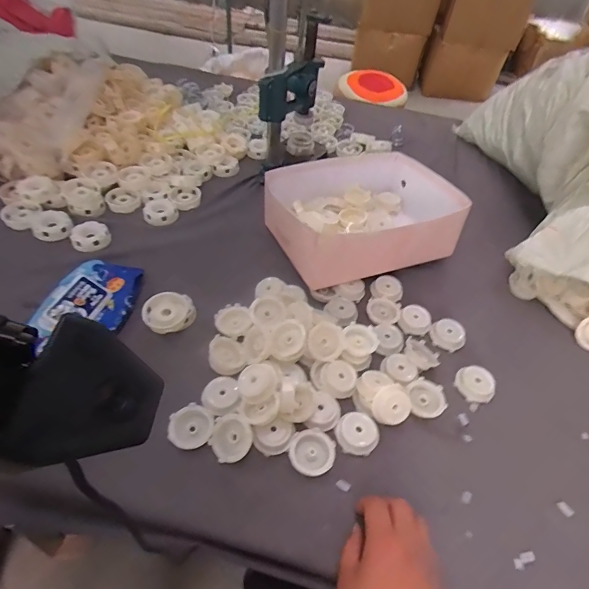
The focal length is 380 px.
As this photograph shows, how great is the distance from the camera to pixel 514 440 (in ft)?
1.66

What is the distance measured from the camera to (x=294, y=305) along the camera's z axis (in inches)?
22.43

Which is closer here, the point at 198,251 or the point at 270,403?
the point at 270,403

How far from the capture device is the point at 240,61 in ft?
4.75

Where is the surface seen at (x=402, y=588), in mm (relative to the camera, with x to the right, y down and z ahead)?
(95, 258, 333)

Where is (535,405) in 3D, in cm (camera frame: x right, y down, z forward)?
(34.2, 15.8, 54.0)

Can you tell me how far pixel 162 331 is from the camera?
0.55m

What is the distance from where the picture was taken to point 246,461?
1.528 feet

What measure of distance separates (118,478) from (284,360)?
239 millimetres

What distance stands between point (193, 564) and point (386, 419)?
818 millimetres

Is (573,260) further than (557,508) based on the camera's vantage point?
Yes

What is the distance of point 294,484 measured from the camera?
0.46m

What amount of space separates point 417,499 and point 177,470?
0.946ft

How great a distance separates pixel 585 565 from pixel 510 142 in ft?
2.69

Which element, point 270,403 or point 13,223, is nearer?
point 270,403

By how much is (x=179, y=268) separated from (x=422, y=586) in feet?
1.91

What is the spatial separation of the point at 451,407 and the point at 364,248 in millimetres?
263

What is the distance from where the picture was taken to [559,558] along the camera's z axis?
0.42 meters

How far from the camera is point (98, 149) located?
0.73 m

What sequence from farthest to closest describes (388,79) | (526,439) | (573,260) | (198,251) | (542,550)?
(388,79), (198,251), (573,260), (526,439), (542,550)

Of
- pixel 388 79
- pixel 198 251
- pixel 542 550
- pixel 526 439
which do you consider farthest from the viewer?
pixel 388 79

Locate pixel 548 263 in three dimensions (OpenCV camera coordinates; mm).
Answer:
(395, -49, 591)

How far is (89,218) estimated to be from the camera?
0.69 m
